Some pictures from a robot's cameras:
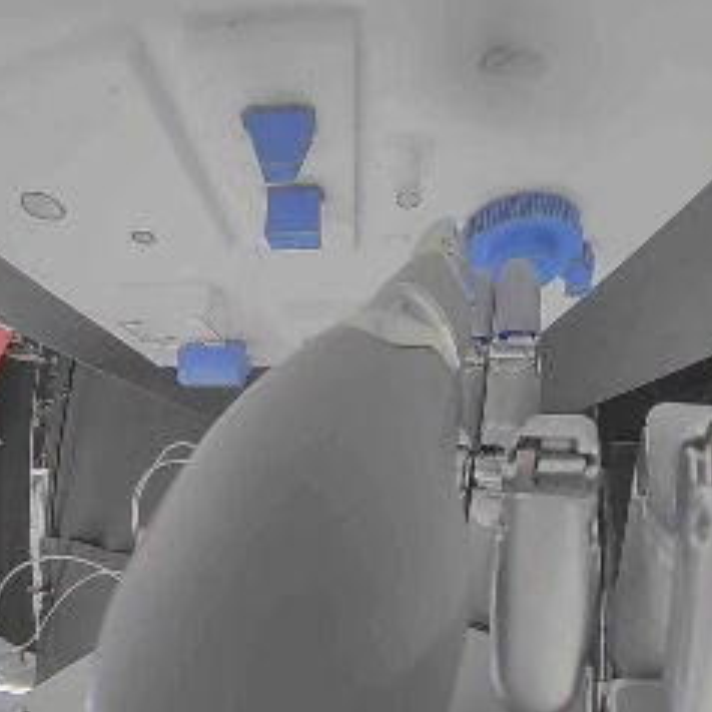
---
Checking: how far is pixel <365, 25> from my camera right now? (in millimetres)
around 105 mm
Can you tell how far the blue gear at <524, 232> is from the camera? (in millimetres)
around 168 mm
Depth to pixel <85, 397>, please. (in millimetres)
around 1425 mm
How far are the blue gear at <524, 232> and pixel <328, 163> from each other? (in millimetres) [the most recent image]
around 88 mm
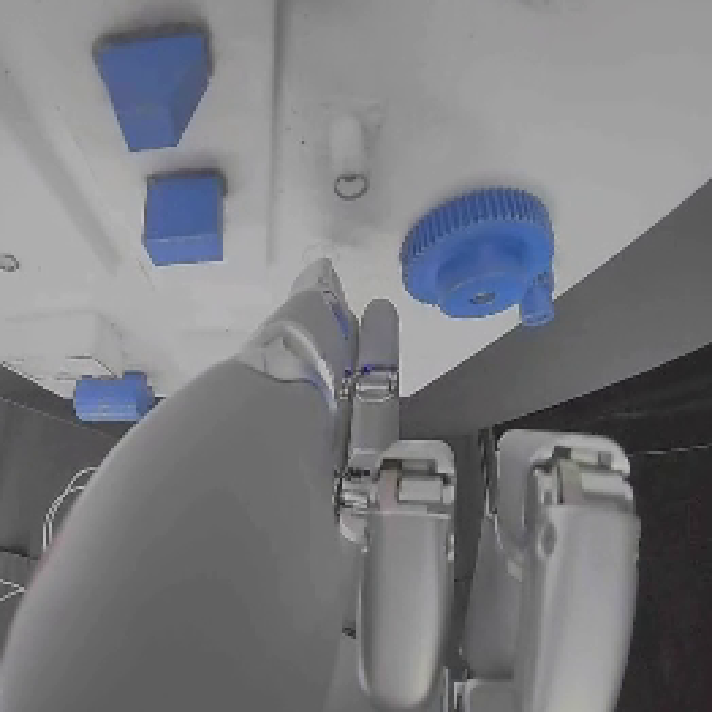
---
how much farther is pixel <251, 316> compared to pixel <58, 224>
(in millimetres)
around 97 mm
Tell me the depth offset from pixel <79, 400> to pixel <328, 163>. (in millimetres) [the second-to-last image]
around -1281 mm
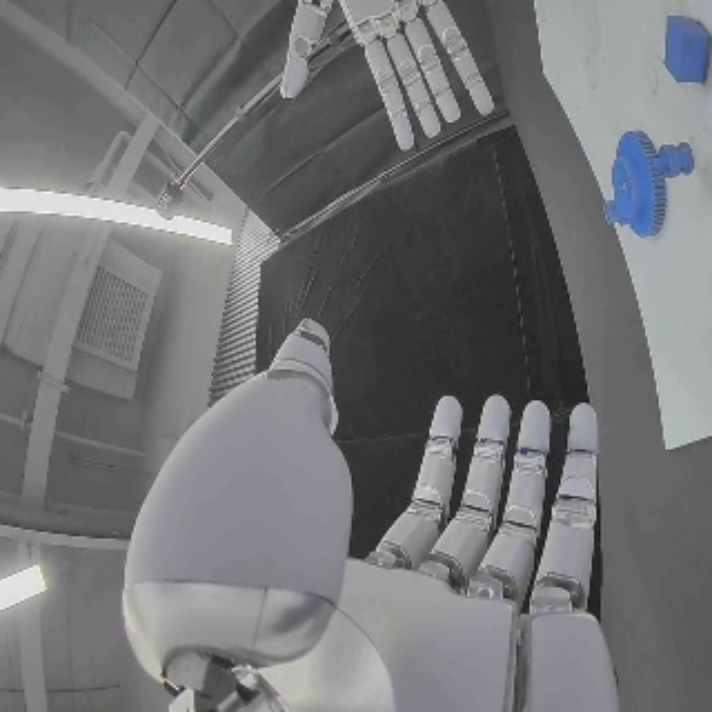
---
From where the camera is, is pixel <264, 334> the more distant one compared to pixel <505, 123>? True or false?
true
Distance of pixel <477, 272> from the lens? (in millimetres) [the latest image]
around 851 mm
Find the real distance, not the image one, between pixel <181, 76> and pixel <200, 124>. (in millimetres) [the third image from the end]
around 21 mm
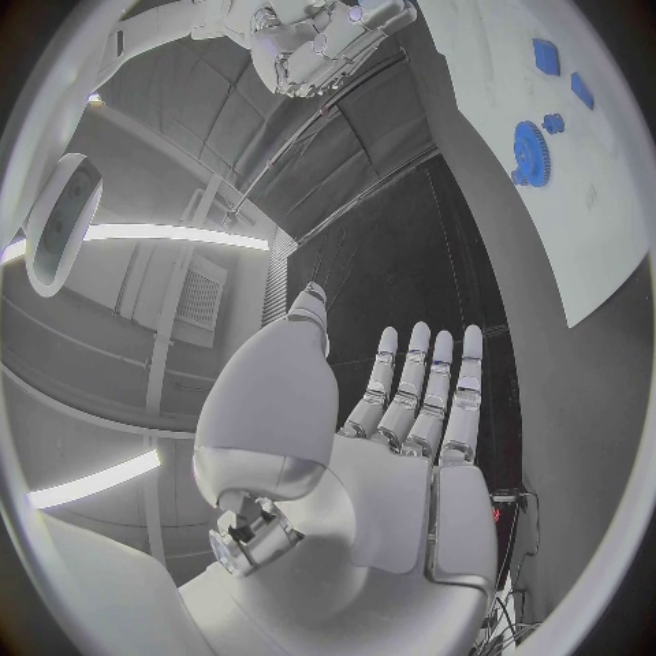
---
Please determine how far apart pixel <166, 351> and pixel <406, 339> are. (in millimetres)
around 1773 mm
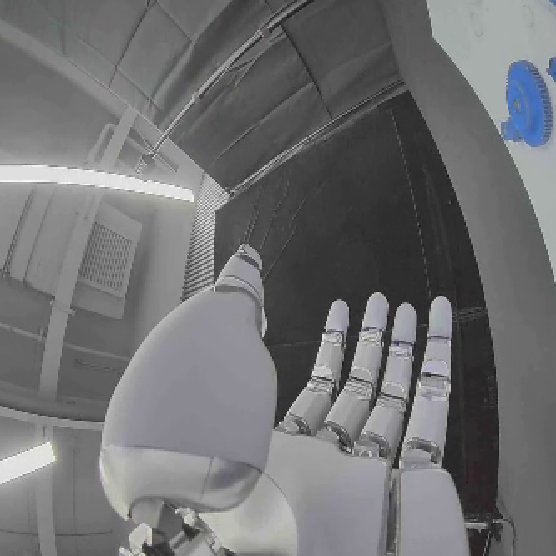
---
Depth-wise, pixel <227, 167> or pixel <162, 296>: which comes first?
pixel <227, 167>
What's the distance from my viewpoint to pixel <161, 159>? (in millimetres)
around 2491 mm
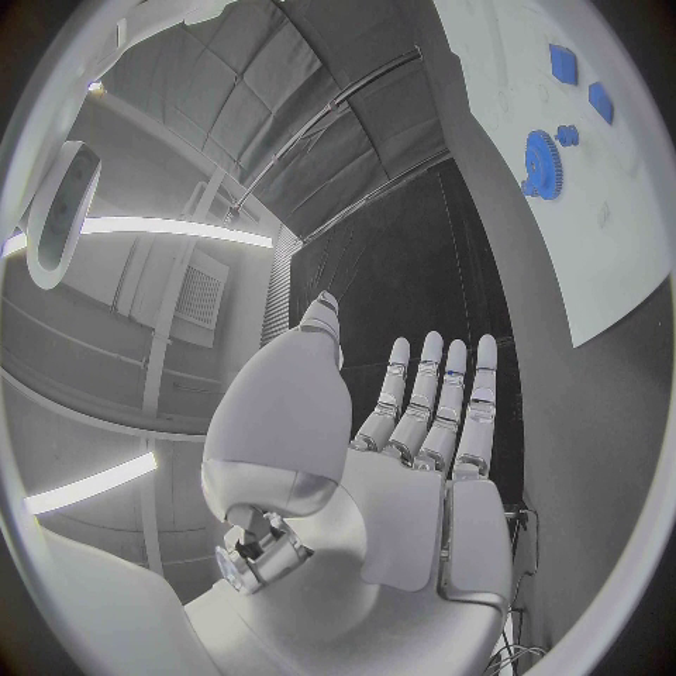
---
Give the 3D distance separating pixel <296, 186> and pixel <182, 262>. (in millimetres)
around 1380 mm
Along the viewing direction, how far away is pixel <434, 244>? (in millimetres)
around 771 mm
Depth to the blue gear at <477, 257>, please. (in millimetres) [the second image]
around 126 mm
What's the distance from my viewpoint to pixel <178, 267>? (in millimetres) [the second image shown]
around 136 mm
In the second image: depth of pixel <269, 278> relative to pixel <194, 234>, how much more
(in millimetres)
around 69 mm
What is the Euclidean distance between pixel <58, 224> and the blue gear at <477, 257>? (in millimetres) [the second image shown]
around 143 mm
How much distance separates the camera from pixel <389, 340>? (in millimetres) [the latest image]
around 838 mm
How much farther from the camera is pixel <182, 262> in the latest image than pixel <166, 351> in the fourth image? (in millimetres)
299 mm
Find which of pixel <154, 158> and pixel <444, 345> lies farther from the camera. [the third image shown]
pixel <154, 158>
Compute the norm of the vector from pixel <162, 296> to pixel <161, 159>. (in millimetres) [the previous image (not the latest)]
around 1434 mm
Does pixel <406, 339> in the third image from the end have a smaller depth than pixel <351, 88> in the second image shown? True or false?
false
